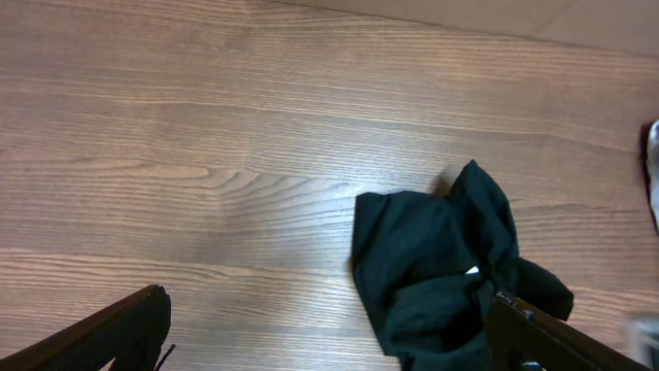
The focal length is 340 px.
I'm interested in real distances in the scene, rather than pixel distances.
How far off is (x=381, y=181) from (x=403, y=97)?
130mm

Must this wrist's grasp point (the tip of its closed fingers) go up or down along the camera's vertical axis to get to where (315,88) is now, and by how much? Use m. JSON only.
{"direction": "up", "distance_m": 0.173}

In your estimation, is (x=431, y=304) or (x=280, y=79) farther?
(x=280, y=79)

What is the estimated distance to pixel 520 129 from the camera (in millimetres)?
503

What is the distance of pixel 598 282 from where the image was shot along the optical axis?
0.483m

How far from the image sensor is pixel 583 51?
535mm

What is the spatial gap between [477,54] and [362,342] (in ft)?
1.487

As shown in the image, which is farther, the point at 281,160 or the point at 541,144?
the point at 541,144

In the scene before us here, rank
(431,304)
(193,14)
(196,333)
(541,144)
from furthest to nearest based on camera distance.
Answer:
(541,144) → (193,14) → (196,333) → (431,304)

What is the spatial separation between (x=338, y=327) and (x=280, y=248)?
126mm

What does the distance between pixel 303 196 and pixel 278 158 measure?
0.202 feet

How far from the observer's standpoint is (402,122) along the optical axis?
0.482 metres

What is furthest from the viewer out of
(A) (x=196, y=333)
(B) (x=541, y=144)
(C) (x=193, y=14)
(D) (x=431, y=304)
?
(B) (x=541, y=144)

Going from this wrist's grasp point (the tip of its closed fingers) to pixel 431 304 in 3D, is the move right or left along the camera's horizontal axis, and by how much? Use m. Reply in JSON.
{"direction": "right", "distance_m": 0.111}

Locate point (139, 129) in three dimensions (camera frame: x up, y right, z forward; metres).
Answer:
(0.075, -0.253, 0.438)

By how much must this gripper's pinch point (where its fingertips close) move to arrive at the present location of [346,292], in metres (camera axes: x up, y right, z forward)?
(-0.105, 0.021, 0.345)

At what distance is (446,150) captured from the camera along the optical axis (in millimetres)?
484

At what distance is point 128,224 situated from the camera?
0.421 meters

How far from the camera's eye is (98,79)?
17.36 inches

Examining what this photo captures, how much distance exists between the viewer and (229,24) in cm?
47.3

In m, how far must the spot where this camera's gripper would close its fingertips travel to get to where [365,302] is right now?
0.346

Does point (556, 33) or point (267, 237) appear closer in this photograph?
point (267, 237)

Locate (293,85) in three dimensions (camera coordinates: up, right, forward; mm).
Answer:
(143, -52, 471)

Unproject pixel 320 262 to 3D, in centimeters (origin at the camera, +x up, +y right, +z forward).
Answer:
(-10.0, -1.4, 44.2)

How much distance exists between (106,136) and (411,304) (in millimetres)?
432

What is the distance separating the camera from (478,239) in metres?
0.391

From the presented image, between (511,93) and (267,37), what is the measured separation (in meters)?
0.375
